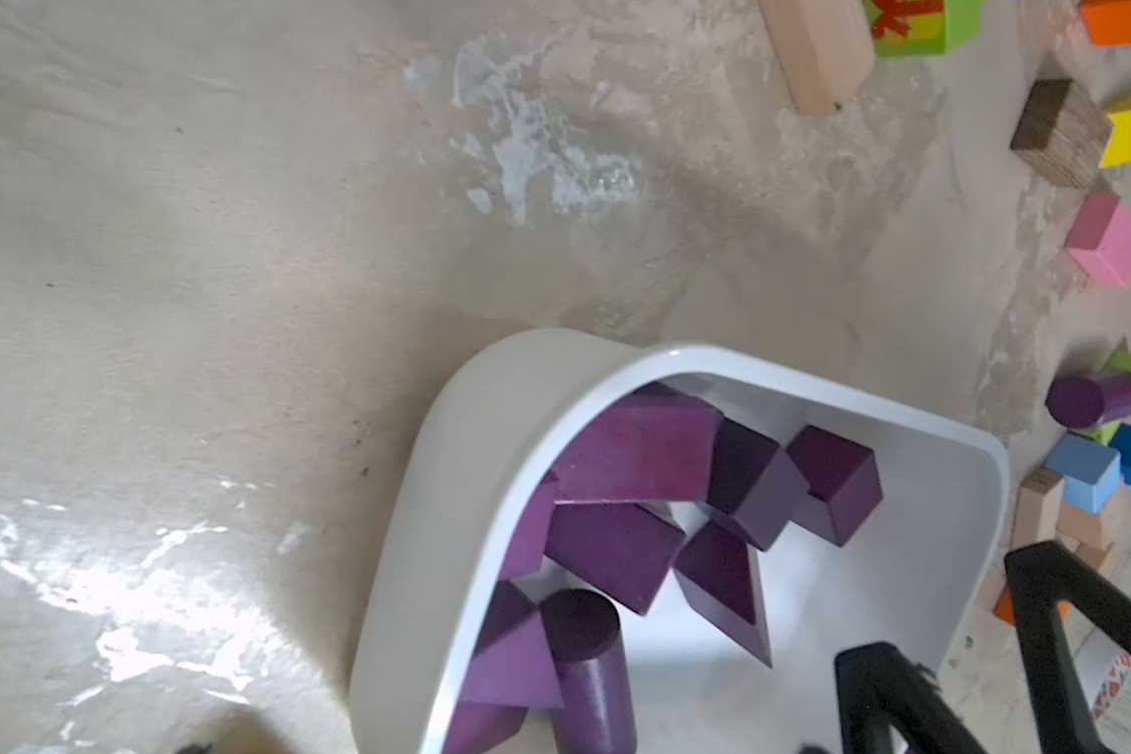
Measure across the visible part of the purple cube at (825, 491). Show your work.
Real size: about 3.8 cm
Edges: (807, 529), (851, 441)
Size in pixels = sqrt((851 - 807)^2 + (529 - 441)^2) = 98 px
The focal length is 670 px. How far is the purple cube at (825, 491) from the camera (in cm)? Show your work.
Distance = focal length * real size / size in pixels = 670 * 3.8 / 98 = 26.0 cm
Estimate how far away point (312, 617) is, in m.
0.192
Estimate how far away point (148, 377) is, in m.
0.152
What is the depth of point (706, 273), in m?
0.231
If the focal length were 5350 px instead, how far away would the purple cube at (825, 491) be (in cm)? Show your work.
Distance = focal length * real size / size in pixels = 5350 * 3.8 / 98 = 207.4 cm
